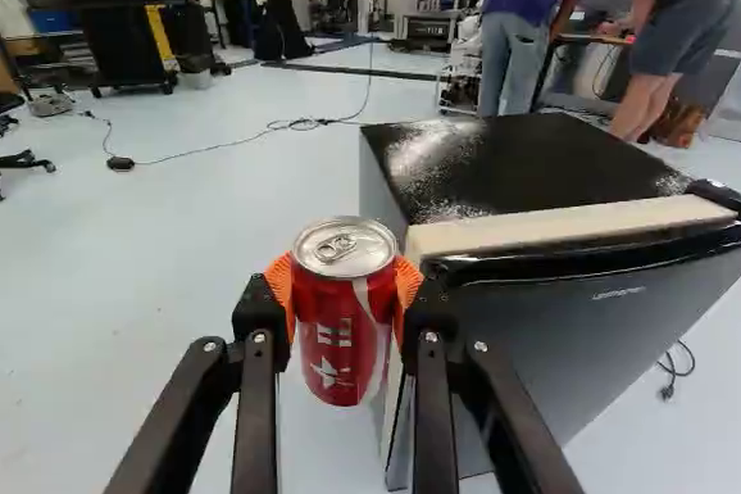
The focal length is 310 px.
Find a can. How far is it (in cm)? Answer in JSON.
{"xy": [342, 270], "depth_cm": 15.4}
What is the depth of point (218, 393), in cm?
11.5
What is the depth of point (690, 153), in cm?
234.9
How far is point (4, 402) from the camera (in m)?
0.911
